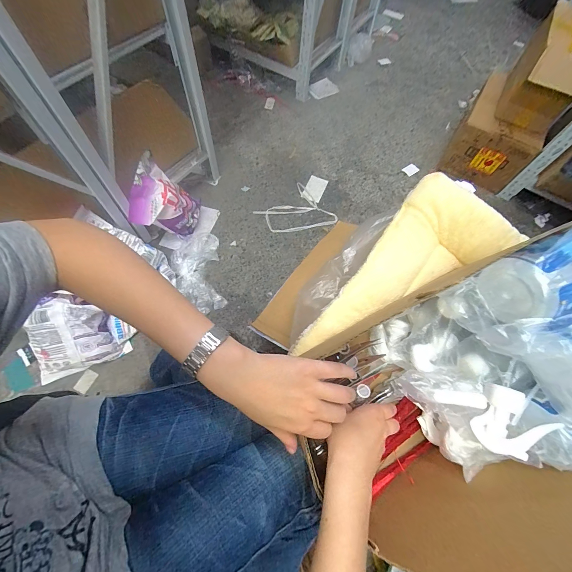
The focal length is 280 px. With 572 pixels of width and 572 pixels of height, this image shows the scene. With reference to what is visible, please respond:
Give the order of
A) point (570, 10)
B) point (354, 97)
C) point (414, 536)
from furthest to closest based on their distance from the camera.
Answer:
1. point (354, 97)
2. point (570, 10)
3. point (414, 536)

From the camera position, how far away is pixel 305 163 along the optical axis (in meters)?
1.194

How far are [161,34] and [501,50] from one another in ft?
7.048

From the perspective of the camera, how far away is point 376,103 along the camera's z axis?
1437 mm

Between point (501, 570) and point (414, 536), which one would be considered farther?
point (414, 536)

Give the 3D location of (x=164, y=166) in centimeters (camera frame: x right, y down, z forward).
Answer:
(-44.8, -43.9, 102.2)

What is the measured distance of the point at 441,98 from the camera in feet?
4.876

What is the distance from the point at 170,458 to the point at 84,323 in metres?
0.519

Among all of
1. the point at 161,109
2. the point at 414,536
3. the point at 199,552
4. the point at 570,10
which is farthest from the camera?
the point at 570,10

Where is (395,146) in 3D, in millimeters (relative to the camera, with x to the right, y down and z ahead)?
(506, -648, 1288)

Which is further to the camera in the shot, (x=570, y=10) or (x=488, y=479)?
(x=570, y=10)

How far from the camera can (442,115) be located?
1.439 metres

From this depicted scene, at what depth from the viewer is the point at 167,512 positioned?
358 millimetres

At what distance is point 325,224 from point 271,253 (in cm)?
23.9

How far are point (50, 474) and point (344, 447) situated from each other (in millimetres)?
360

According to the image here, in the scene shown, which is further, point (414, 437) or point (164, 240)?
point (164, 240)

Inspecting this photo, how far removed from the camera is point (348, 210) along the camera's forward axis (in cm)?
109.9

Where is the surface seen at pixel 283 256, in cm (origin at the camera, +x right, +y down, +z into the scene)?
(-1.0, -10.5, 99.3)

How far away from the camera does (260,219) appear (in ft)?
3.444

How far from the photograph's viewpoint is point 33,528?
0.939 ft

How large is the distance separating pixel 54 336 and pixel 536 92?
1.632 meters

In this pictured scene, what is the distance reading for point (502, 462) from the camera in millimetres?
320

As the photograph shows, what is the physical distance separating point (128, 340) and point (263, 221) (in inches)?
23.64
